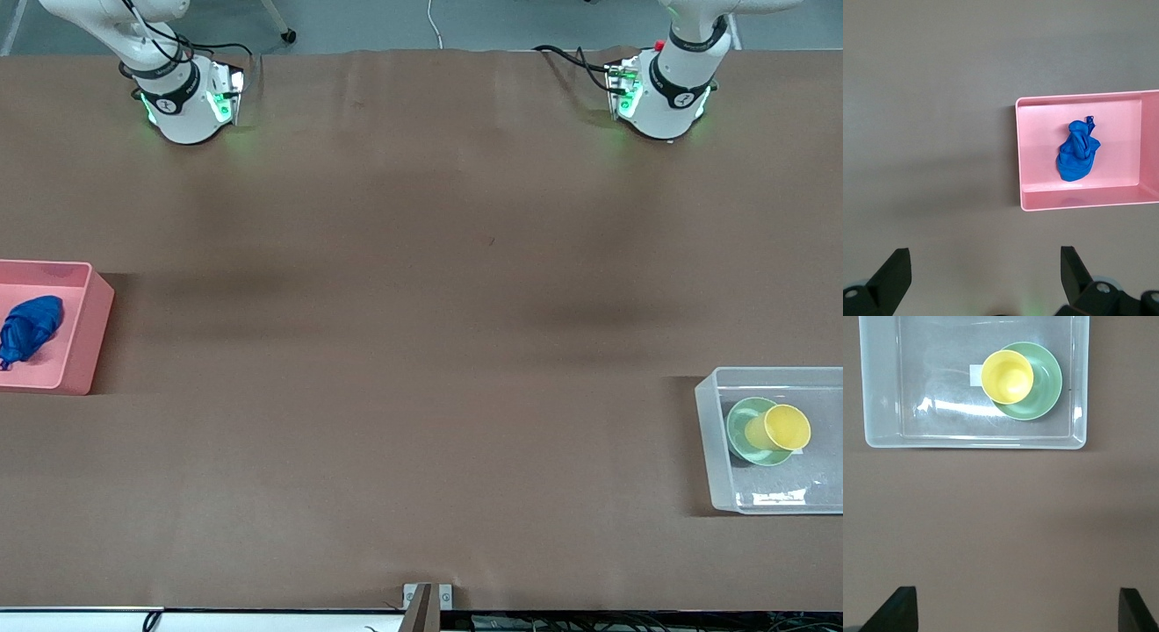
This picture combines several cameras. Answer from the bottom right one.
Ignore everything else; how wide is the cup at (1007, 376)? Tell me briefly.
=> 7.8 centimetres, roughly.
